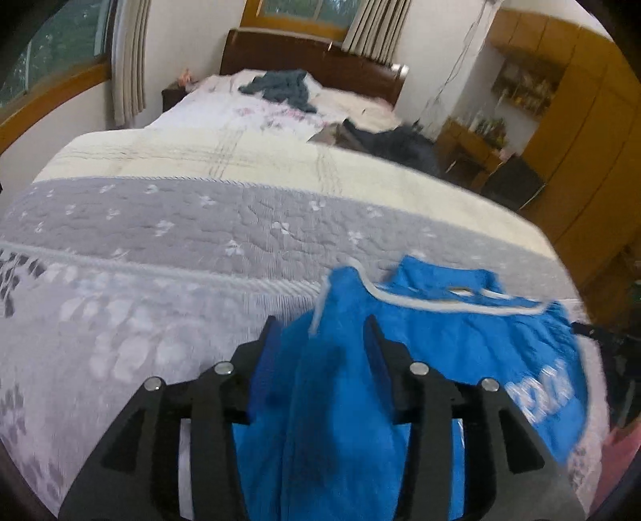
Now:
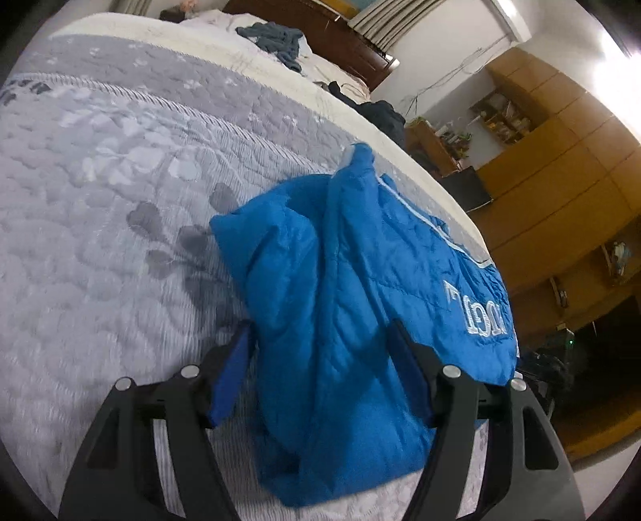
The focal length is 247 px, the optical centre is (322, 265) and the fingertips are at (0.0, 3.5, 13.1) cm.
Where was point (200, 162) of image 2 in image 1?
[183, 341]
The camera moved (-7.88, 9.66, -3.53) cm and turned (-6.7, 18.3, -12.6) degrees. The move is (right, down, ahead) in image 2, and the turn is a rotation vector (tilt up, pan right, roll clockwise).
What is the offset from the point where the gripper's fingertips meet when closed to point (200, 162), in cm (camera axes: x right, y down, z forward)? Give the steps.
Same point in image 1: (183, 341)
Lens distortion: too large to triangulate
Depth ≈ 16.8 cm
Right of the camera ≈ -9.8 cm
Down from the camera ≈ -8.3 cm
From the fingertips = (right, down, depth) - fingertips = (-9.8, -8.3, 16.8) - (0.0, 3.5, 13.1) = (-9.8, -11.8, 3.7) cm
Would the fingertips close on that exact spot? no
